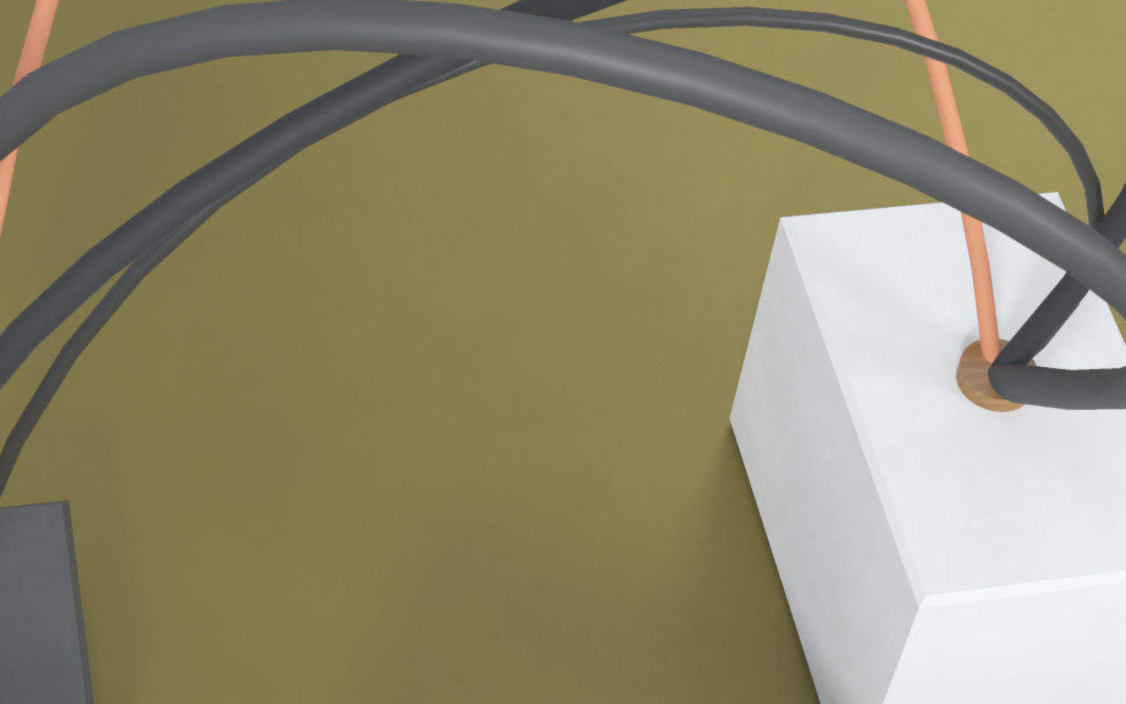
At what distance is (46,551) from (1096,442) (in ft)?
0.895

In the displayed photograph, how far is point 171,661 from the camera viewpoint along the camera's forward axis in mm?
711

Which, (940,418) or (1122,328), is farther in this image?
(1122,328)

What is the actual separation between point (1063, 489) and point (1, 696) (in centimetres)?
27.1

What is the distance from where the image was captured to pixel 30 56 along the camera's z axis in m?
0.609

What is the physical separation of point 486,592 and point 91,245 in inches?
6.69

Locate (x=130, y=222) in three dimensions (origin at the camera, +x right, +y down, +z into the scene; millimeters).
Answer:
(-86, -26, 528)

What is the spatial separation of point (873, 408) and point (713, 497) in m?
0.103

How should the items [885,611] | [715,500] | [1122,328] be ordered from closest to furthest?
1. [885,611]
2. [715,500]
3. [1122,328]

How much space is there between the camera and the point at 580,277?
0.814 meters

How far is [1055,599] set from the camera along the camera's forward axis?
64.8 centimetres

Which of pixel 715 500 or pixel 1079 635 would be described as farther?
pixel 715 500

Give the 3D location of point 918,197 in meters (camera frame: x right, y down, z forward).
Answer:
(0.115, -0.050, 0.851)

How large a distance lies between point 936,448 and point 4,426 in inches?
10.57

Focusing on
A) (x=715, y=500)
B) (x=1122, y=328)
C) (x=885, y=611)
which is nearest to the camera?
(x=885, y=611)

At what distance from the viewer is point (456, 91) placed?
2.818ft

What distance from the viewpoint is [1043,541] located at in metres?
0.652

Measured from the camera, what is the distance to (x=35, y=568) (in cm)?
68.5

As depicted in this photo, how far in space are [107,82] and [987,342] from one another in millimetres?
263

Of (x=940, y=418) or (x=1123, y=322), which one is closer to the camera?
(x=940, y=418)

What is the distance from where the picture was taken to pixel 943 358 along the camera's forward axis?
0.686 meters

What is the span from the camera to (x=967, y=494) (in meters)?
0.658

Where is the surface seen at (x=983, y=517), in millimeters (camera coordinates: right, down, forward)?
(104, 41, 655)
